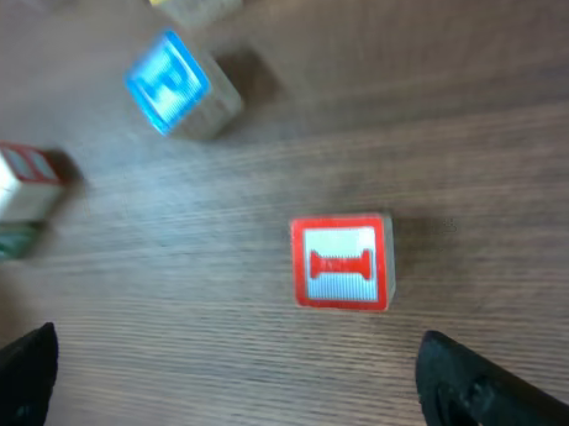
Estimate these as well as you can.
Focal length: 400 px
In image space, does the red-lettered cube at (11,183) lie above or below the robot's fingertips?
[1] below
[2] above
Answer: [2]
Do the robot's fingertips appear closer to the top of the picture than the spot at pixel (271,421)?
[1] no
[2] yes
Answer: [2]
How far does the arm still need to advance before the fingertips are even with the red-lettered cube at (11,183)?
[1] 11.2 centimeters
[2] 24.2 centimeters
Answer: [1]
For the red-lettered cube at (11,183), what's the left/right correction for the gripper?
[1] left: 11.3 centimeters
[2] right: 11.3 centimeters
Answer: [1]
